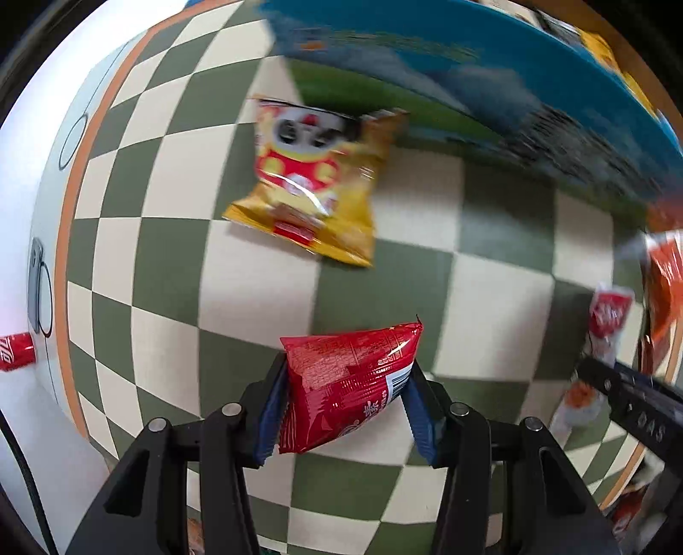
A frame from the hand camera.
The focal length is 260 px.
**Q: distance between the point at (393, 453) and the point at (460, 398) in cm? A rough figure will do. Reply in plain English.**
The point at (393, 453) and the point at (460, 398) sit about 6cm from each other.

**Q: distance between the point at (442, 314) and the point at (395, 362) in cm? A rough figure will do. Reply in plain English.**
The point at (442, 314) and the point at (395, 362) sit about 6cm from each other.

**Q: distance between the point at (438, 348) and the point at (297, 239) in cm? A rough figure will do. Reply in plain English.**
The point at (438, 348) and the point at (297, 239) sit about 10cm from each other.

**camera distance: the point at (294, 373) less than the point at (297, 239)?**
yes

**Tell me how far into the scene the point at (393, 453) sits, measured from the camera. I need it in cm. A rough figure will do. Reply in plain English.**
In camera coordinates, the point at (393, 453) has a depth of 15cm.

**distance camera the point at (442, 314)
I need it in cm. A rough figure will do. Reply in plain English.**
The estimated depth of the point at (442, 314) from the camera is 14cm.

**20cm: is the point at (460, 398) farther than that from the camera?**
no

